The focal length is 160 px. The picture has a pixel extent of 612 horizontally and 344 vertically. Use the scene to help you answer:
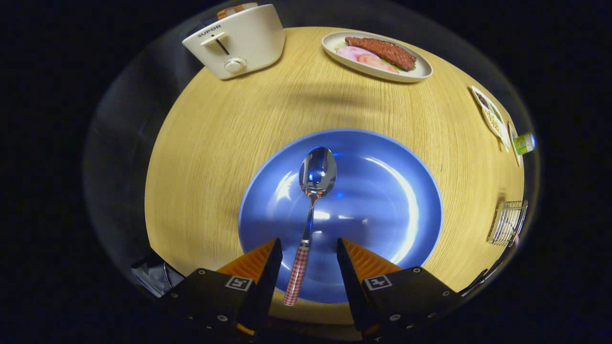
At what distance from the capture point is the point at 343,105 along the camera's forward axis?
179mm

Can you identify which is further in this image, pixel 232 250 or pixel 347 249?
pixel 232 250

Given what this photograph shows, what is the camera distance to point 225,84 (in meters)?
0.206

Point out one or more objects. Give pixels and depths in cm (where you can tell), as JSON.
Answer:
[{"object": "white toaster", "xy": [238, 40]}, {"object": "metal spoon", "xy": [313, 201], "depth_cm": 15.6}, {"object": "blue plate", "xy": [392, 201], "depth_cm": 15.2}, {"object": "wire cutlery holder", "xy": [507, 221]}]

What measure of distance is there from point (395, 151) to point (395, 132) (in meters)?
0.050

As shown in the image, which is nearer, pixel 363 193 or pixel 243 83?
pixel 363 193

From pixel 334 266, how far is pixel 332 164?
0.438 ft

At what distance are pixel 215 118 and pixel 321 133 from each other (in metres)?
0.178

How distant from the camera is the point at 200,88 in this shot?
0.697 feet

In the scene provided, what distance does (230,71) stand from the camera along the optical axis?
16.8 centimetres

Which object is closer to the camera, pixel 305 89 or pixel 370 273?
pixel 370 273

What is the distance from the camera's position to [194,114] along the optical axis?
8.01 inches

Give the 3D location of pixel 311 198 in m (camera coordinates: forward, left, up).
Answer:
(0.156, -0.002, -0.023)

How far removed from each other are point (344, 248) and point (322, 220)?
46mm

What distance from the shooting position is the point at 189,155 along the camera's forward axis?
195 millimetres

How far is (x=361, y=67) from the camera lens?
6.21 inches

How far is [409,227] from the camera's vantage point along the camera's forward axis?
0.471ft

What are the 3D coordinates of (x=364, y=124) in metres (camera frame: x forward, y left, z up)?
(0.174, -0.066, 0.075)
